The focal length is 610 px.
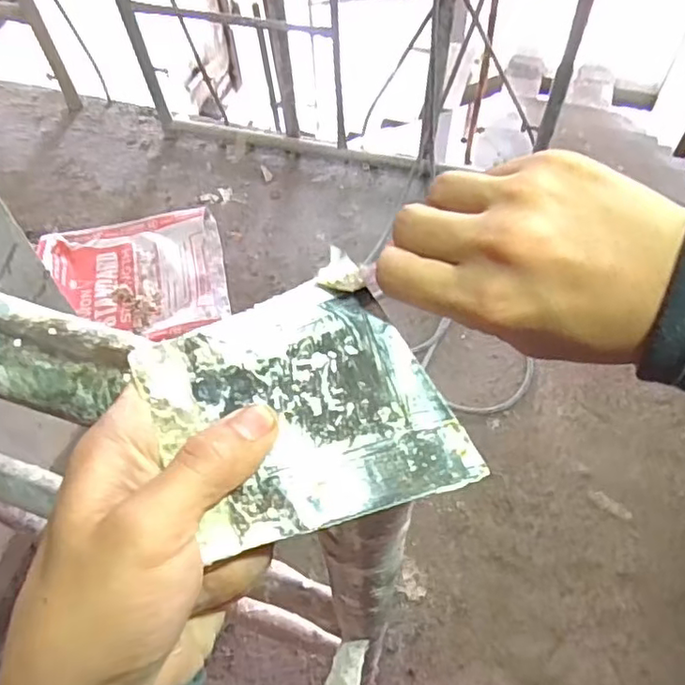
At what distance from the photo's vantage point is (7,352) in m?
0.268

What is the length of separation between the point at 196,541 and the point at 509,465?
52.93 inches

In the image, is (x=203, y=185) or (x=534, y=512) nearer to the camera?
(x=534, y=512)

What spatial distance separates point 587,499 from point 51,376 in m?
1.375

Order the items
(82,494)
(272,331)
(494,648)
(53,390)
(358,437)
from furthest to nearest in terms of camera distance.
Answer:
(494,648) → (53,390) → (272,331) → (358,437) → (82,494)

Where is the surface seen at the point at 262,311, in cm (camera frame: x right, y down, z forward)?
(-3.2, -1.3, 24.6)

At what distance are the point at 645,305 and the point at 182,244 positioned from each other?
5.662 feet

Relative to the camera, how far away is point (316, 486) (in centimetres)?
20.6

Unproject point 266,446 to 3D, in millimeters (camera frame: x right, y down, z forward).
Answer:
(-26, 36, 211)

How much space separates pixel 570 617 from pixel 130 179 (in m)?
1.735

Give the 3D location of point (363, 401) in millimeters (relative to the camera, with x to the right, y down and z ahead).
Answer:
(8, 21, 224)

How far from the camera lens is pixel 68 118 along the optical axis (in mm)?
2106

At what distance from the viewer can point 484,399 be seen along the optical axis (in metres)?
1.529

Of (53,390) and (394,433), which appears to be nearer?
(394,433)

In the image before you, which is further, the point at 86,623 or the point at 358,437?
the point at 358,437

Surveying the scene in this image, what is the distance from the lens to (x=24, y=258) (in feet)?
3.674

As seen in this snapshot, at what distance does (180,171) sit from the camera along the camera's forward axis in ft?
6.495

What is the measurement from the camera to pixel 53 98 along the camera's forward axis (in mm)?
2142

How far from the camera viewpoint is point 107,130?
2078 millimetres

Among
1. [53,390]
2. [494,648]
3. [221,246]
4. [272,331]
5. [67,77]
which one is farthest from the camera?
[67,77]

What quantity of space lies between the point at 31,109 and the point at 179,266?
916mm

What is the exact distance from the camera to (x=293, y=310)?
0.247 metres

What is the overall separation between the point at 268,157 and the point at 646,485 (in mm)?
1446
